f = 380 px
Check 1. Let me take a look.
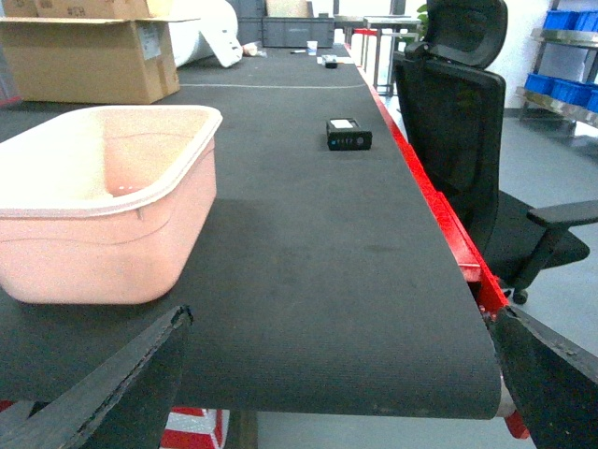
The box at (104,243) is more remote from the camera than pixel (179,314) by ten inches.
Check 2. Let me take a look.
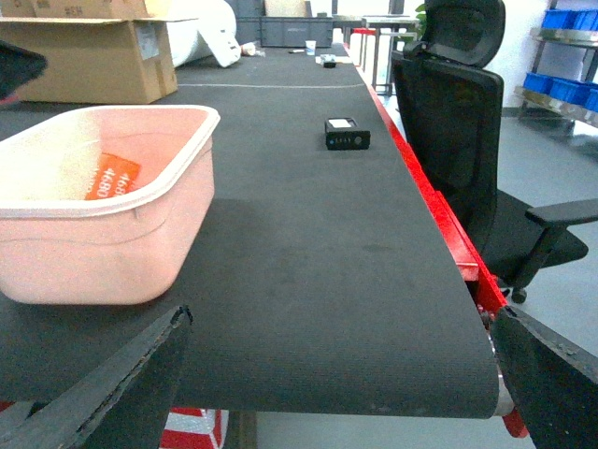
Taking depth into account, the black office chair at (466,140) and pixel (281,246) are twenty-six inches apart.
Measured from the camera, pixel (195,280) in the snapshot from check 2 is eighteen inches away.
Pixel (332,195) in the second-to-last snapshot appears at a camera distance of twenty-six inches.
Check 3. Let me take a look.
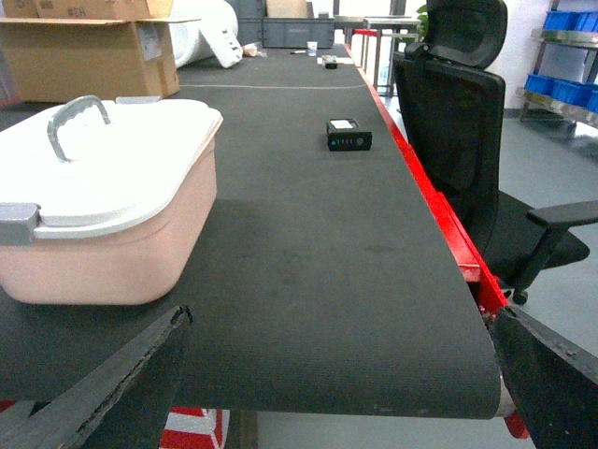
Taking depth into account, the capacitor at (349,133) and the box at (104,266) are twenty-five inches apart.
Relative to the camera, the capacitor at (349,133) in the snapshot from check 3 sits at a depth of thirty-four inches.
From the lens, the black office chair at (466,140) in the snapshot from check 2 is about thirty-seven inches away.
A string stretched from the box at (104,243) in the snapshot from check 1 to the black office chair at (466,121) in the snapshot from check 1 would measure thirty-four inches.
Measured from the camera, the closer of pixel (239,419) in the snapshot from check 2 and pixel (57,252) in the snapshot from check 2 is pixel (57,252) in the snapshot from check 2.
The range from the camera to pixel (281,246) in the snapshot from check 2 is twenty inches.
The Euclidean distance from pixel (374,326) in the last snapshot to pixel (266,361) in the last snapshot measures five inches.
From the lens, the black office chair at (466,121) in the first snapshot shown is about thirty-six inches away.
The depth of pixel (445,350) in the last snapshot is fifteen inches.
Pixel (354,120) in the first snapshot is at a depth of thirty-seven inches.
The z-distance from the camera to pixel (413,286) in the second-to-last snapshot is eighteen inches.
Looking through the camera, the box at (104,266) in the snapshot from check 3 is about fourteen inches away.
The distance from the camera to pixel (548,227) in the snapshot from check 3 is thirty-eight inches.
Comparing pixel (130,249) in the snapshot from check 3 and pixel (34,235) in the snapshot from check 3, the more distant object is pixel (130,249) in the snapshot from check 3.
